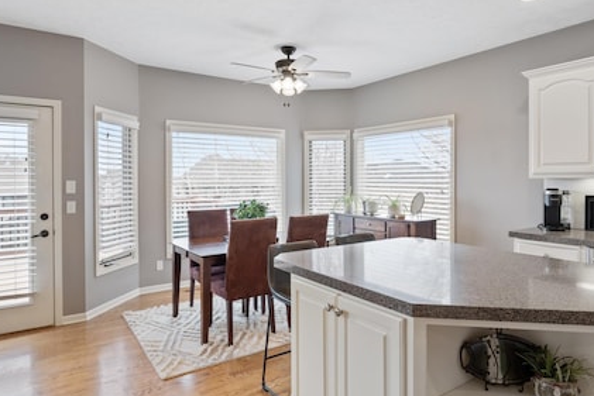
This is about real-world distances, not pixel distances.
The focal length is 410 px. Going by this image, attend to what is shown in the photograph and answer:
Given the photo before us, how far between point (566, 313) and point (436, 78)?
3867mm

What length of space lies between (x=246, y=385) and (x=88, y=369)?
1187mm

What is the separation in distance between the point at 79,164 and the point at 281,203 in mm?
2624

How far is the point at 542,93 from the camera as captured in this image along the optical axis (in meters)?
3.29

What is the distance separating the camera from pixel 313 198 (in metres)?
6.01

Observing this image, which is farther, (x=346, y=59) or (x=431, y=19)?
(x=346, y=59)

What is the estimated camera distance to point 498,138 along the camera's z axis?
404 cm

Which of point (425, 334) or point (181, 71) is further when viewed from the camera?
point (181, 71)

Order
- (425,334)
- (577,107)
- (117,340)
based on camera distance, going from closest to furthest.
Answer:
(425,334)
(577,107)
(117,340)

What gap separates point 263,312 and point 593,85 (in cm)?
352

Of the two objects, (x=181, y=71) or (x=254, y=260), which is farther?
(x=181, y=71)

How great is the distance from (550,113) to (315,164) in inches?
129

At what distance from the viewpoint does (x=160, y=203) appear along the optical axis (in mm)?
5033

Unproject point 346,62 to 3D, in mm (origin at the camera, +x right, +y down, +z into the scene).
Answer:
(569, -1541, 4595)

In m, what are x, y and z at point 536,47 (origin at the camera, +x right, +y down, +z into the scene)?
(2.23, -1.41, 3.66)

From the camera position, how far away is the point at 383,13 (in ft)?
10.6

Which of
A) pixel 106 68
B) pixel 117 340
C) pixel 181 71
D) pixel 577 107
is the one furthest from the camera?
pixel 181 71

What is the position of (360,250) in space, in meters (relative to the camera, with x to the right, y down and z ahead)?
(0.39, 0.31, 2.50)

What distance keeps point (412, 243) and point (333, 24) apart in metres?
2.00

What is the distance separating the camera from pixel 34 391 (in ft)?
9.25

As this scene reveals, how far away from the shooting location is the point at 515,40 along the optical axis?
12.4 ft

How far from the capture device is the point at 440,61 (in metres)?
4.52

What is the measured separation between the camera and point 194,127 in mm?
5169
